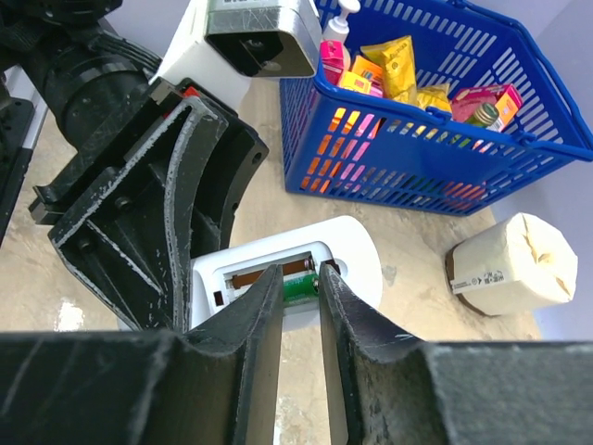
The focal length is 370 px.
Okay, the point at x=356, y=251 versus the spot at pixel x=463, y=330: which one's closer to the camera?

The point at x=356, y=251

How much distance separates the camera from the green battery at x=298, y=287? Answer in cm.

About 15.8 cm

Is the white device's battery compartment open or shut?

Open

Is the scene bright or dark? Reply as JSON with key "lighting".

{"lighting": "bright"}

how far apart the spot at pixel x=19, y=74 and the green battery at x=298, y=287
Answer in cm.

About 53.4 cm

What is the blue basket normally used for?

It is used for holding and carrying items.

